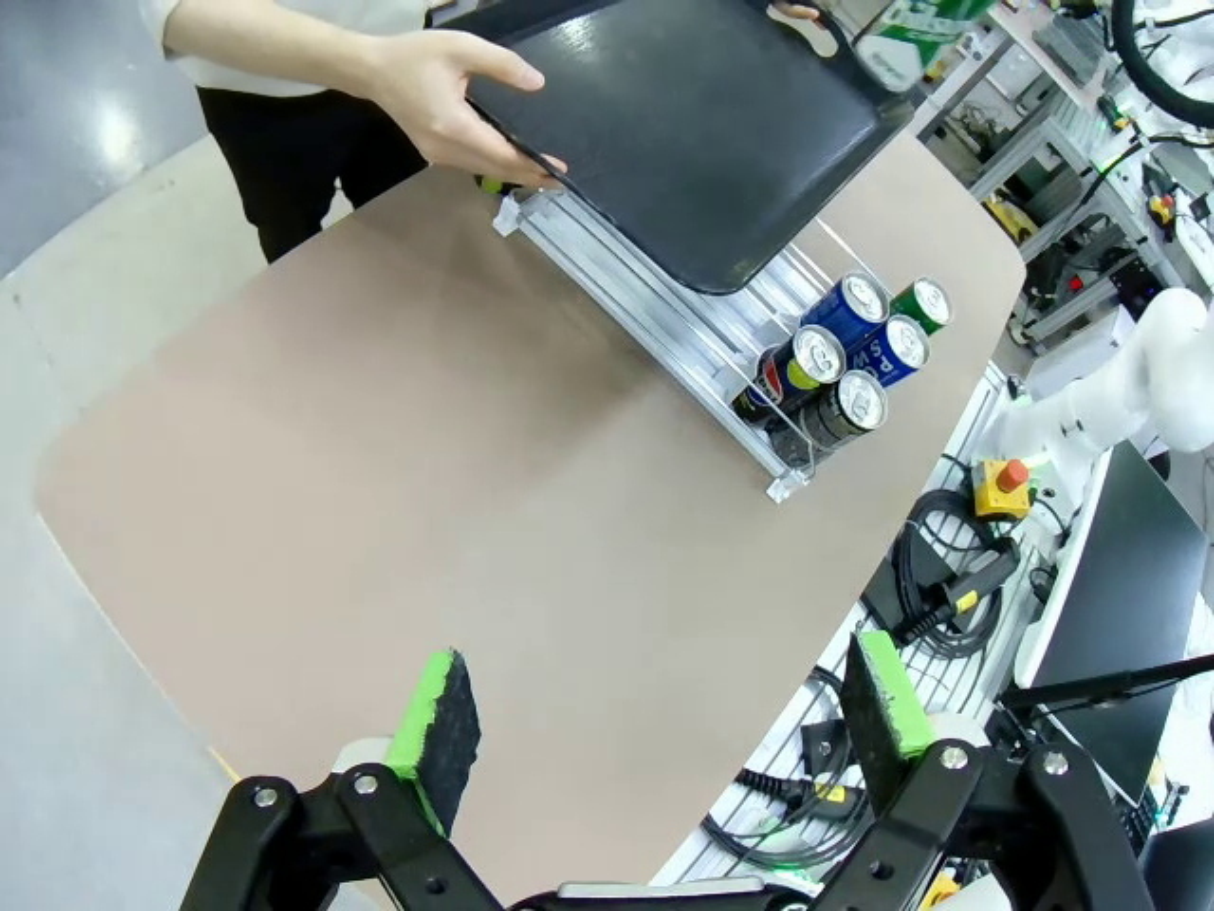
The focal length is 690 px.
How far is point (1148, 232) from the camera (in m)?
1.57
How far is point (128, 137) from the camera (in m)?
1.44
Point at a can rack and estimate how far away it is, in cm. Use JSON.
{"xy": [710, 342], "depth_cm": 65.5}
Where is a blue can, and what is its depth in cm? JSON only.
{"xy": [854, 312], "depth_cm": 54.5}
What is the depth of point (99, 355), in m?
1.26
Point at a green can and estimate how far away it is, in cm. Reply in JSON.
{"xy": [924, 302], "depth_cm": 58.0}
